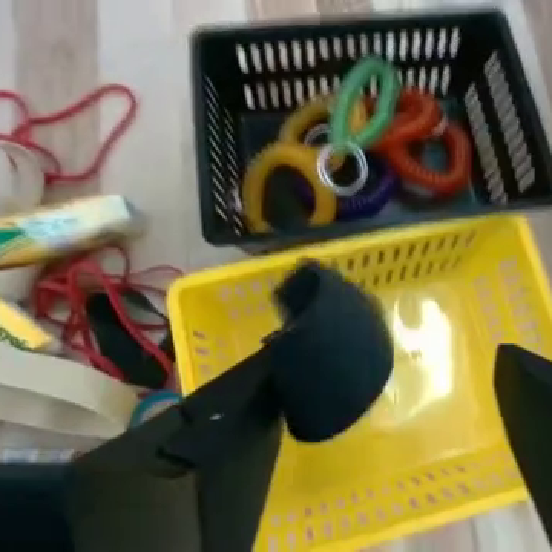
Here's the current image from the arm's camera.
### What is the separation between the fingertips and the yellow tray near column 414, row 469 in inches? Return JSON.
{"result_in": 5.8}

